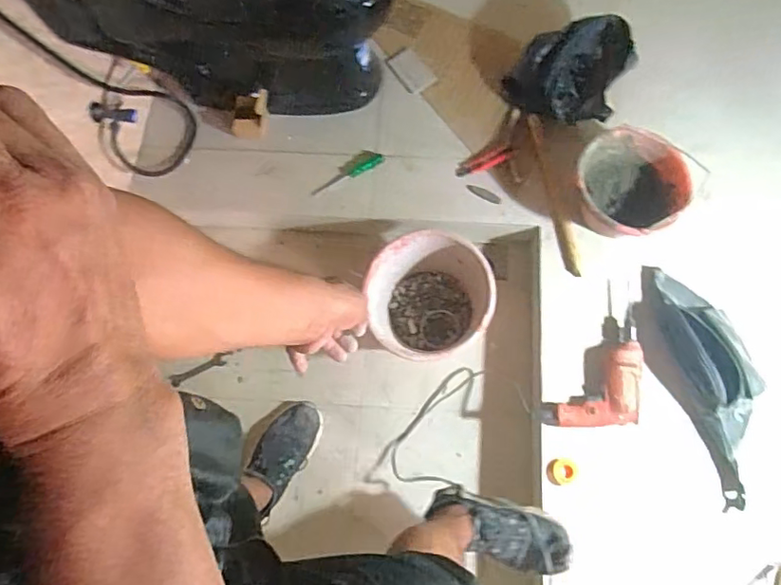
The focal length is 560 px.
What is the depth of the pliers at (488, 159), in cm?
139.9
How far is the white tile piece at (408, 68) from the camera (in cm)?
150.1
